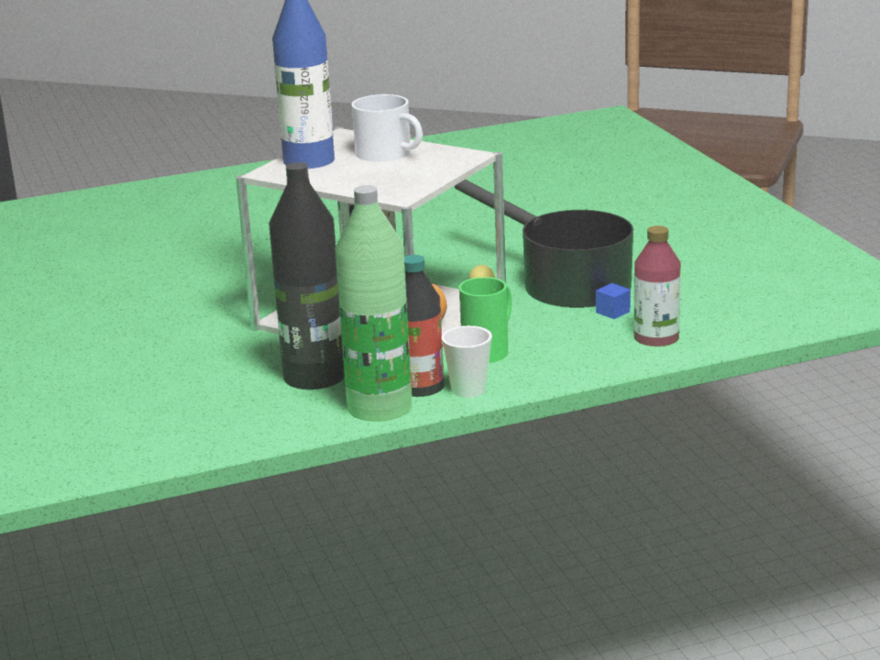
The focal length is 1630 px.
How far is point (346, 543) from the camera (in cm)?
308.2
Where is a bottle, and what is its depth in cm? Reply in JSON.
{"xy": [373, 313], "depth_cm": 209.8}
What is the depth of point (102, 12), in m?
5.838
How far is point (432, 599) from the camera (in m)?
2.900
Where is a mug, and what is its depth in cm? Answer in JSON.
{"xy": [488, 311], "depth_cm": 227.5}
